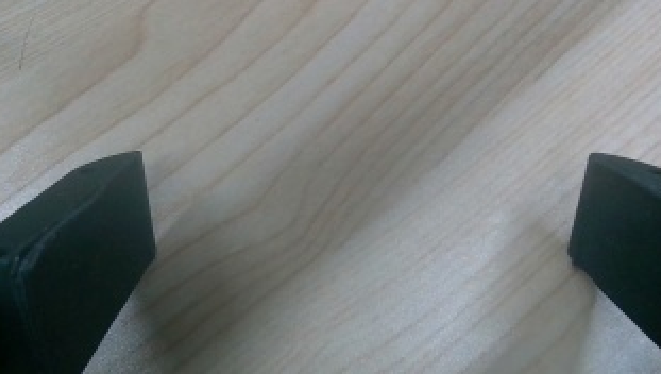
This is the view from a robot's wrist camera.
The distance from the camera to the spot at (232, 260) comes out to 5.2 inches.
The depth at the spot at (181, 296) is 5.1 inches.
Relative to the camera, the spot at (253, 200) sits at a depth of 5.4 inches.
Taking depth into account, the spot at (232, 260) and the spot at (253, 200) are 0.7 inches apart.
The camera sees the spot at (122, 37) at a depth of 5.9 inches.
